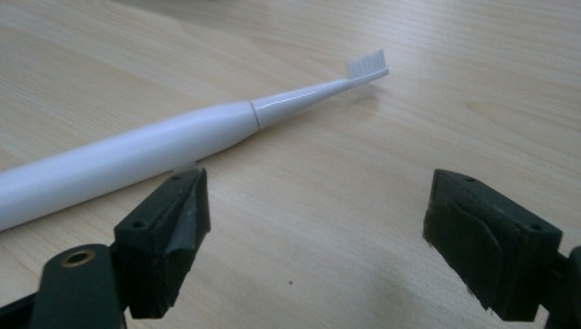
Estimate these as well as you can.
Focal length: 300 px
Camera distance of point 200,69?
Maybe 20.1 centimeters.
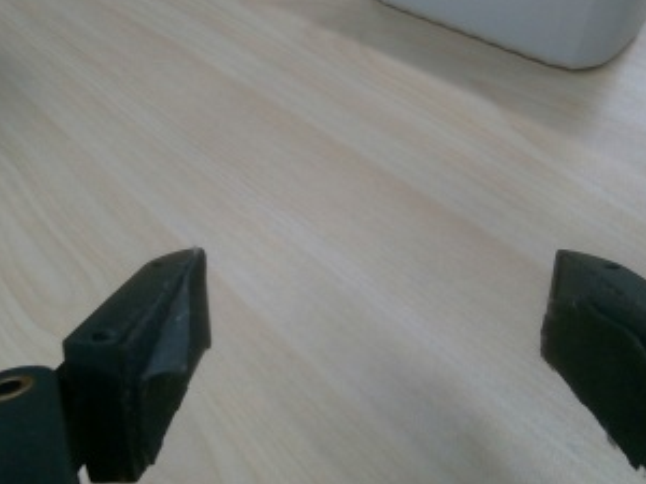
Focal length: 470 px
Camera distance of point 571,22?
Maybe 19.5 centimeters.
